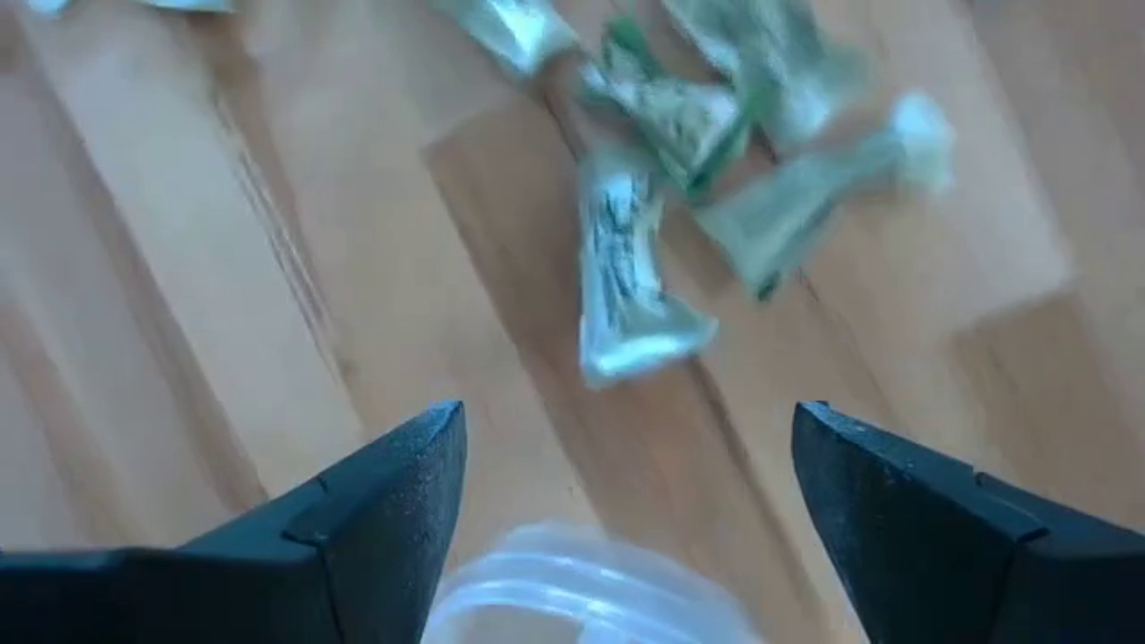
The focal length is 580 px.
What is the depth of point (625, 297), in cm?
13.8
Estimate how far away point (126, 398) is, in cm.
17.3
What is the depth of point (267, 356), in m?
0.166
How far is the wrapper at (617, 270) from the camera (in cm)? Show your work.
Actual span: about 5.1 cm
Opposite edges: (580, 180), (657, 366)
Span in pixels = sqrt((657 - 580)^2 + (366 - 180)^2) = 201 px
Distance = focal length * actual span / span in pixels = 580 * 5.1 / 201 = 14.7 cm
